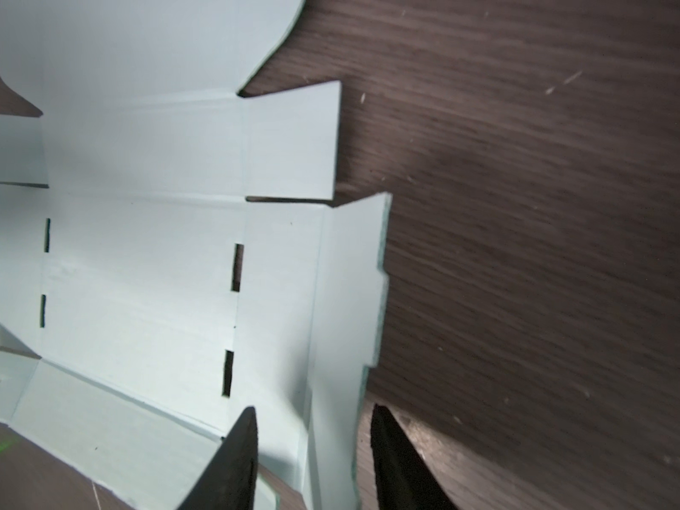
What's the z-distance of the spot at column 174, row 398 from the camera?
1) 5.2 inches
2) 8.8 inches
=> 1
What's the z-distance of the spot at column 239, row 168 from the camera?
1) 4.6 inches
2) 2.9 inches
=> 1
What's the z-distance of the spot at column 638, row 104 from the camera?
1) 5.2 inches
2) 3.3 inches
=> 2
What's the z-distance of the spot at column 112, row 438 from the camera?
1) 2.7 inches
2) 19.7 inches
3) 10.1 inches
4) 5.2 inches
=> 4
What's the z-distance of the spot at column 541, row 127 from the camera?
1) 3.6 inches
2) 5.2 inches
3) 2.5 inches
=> 1
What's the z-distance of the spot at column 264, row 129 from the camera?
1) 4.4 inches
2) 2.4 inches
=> 1
